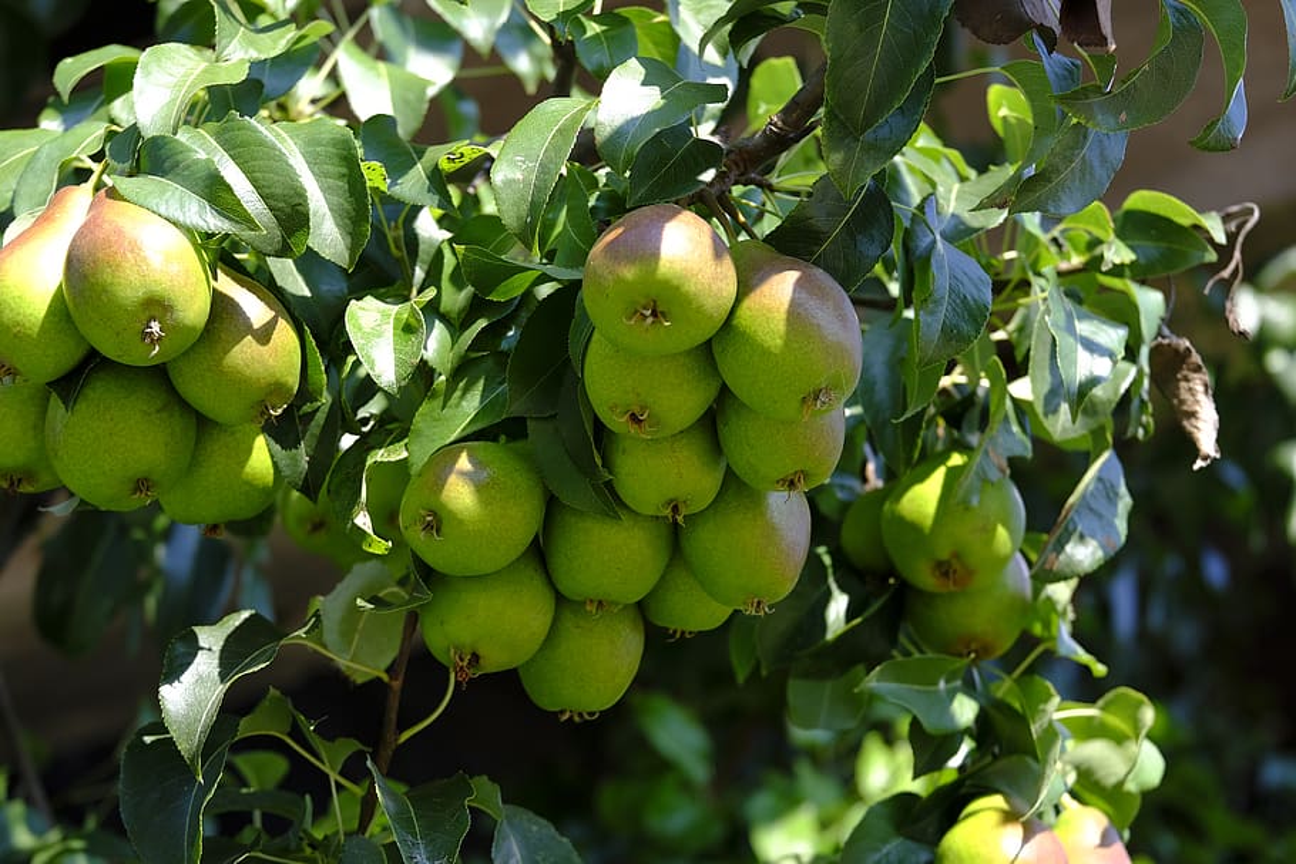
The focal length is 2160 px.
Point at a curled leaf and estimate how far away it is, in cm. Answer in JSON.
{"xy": [1188, 393], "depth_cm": 115.0}
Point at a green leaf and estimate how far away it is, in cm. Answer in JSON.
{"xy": [210, 673], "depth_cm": 95.8}
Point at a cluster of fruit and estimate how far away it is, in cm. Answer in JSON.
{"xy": [670, 457], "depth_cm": 89.7}
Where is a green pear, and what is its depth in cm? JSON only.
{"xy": [788, 336], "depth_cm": 85.6}
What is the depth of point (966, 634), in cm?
112.6
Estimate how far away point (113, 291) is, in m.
0.86
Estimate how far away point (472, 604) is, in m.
0.94
